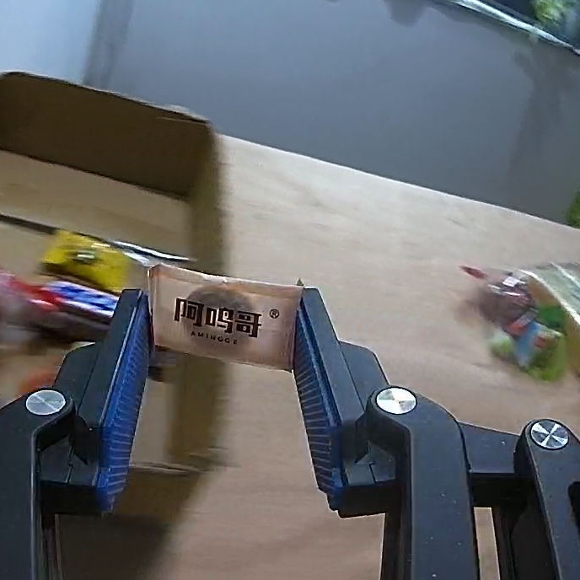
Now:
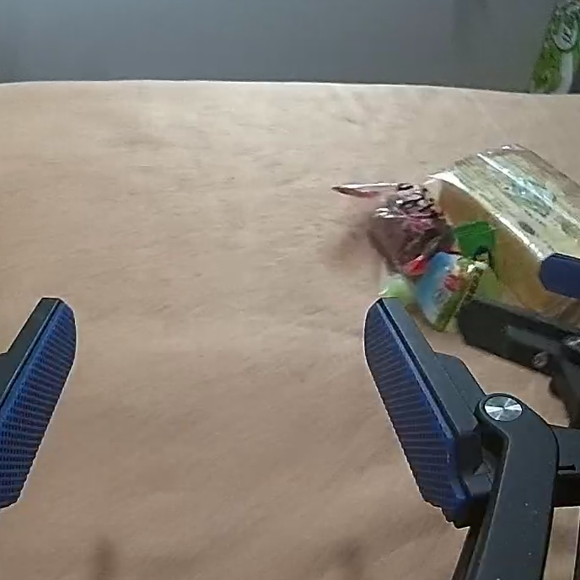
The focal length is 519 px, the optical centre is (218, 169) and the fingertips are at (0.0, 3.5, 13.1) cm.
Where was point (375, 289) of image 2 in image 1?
[487, 339]
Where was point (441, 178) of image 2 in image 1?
[528, 274]
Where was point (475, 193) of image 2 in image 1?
[551, 288]
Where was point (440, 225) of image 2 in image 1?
[533, 303]
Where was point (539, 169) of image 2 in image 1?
out of view
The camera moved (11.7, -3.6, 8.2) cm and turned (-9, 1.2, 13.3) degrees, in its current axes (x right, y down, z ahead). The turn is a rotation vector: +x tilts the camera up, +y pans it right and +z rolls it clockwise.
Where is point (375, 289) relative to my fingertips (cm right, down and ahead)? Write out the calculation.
Same point in image 1: (487, 339)
Lens distortion: too large to triangulate
Estimated depth ~ 25.0 cm
Right of the camera ~ 7.9 cm
Down from the camera ~ 6.1 cm
Offset = (right, down, depth) - fingertips = (7.9, 6.1, 25.0) - (0.0, 3.5, 13.1) = (7.9, 2.6, 11.9) cm
Between the fingers? no
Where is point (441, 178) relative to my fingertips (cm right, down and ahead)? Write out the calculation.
Same point in image 1: (528, 274)
Lens distortion: too large to triangulate
Estimated depth ~ 28.7 cm
Right of the camera ~ 13.2 cm
Down from the camera ~ 0.5 cm
Offset = (right, down, depth) - fingertips = (13.2, 0.5, 28.7) - (0.0, 3.5, 13.1) = (13.2, -3.0, 15.6) cm
Between the fingers? no
